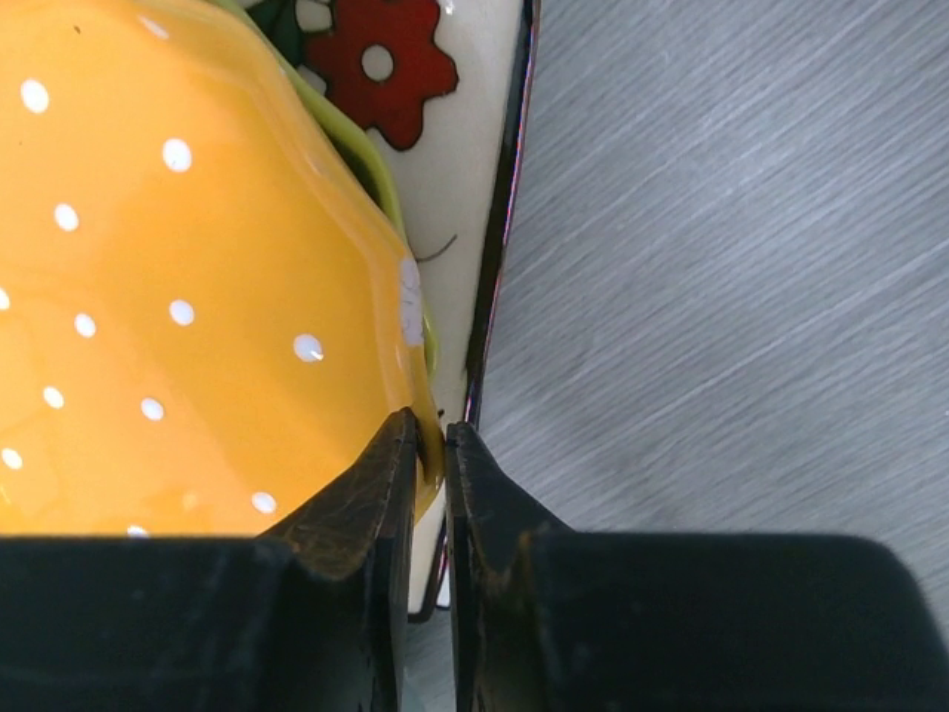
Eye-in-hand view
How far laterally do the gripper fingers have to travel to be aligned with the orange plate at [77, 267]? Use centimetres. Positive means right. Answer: -9.3
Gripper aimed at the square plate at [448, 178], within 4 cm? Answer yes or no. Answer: yes
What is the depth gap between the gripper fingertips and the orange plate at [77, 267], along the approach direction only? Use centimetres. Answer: 4.2
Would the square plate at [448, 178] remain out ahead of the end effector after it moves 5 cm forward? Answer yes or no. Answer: yes
